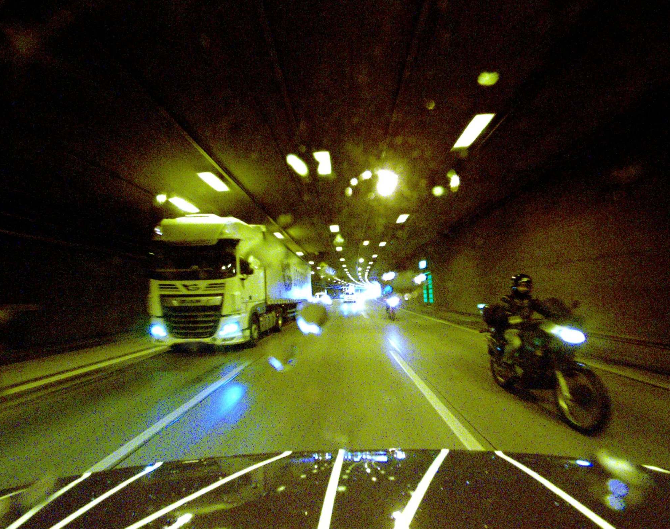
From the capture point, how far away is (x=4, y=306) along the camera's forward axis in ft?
29.2

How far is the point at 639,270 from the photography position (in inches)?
253

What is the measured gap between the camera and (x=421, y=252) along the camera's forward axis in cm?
2493

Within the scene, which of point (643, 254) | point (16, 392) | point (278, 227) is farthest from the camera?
point (278, 227)

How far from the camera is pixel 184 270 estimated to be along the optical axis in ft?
30.8

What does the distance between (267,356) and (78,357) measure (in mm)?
5984

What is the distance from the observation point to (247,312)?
28.5 feet

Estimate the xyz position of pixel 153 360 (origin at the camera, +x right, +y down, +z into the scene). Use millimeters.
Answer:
(-4954, 2630, 8212)

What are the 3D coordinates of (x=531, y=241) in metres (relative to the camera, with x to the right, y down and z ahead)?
(6.61, -0.74, 10.22)

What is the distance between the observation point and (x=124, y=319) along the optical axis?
13358mm

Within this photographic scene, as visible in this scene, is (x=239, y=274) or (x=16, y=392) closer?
(x=16, y=392)

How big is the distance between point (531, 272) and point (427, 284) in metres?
14.3

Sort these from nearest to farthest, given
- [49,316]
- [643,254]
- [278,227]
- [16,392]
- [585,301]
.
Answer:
[16,392]
[643,254]
[585,301]
[49,316]
[278,227]

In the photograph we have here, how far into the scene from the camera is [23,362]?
8.13 metres

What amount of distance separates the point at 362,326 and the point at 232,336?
7973mm

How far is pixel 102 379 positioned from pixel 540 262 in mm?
12340

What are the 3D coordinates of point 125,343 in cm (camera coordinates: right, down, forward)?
(-814, 308, 1181)

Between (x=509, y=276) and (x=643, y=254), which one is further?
(x=509, y=276)

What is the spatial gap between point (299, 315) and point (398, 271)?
77.6 ft

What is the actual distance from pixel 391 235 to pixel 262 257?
11.2 metres

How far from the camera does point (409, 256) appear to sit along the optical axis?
98.9 feet

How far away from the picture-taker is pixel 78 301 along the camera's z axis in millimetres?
11270

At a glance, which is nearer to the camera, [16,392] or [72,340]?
[16,392]
